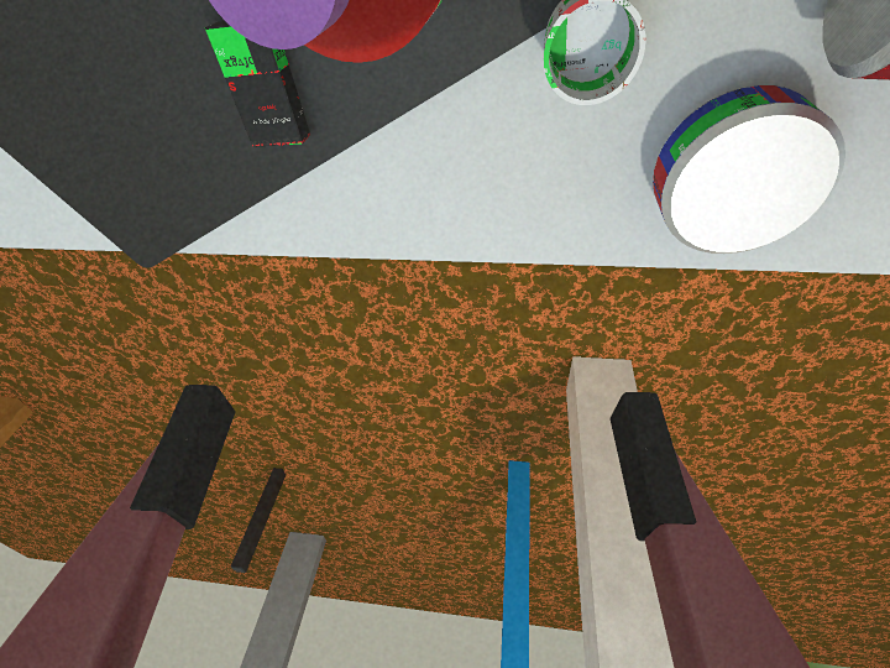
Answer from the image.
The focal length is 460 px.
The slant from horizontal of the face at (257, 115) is 0°.
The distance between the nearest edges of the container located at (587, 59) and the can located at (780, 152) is 0.05 metres.
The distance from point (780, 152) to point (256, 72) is 0.28 metres.
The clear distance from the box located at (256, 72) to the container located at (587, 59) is 0.14 metres.
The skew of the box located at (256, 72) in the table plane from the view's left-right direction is 83°.
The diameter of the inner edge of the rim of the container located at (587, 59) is 0.04 metres.
